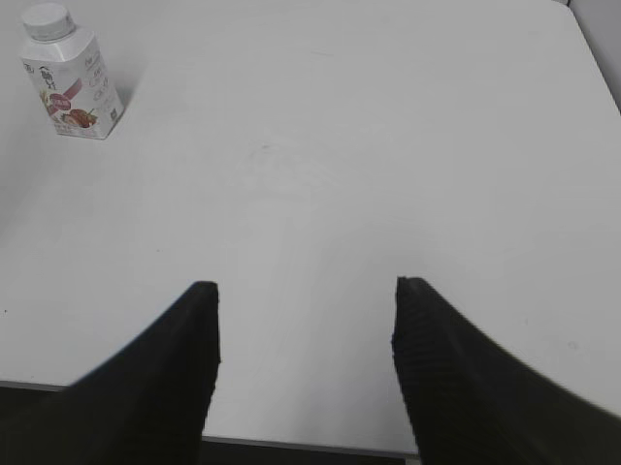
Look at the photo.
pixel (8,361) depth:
34 centimetres
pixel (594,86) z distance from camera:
52 centimetres
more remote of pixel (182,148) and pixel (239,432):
pixel (182,148)
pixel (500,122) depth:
49 centimetres
